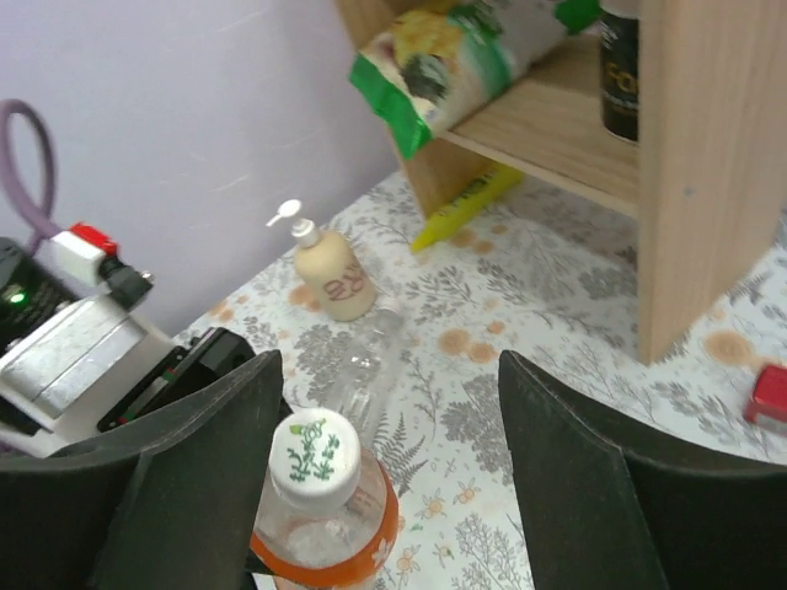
Query: Which direction on screen, down or up, brings the white bottle cap at <315, 451> to the label?
Options: down | up
Result: up
Query: Compared to the label, is the white bottle cap at <315, 451> more to the left or to the right in this photo?
Options: right | left
Result: left
Query: Would you say the white bottle cap at <315, 451> is closer to the viewer than the label, or farther from the viewer?
Options: closer | farther
Result: closer
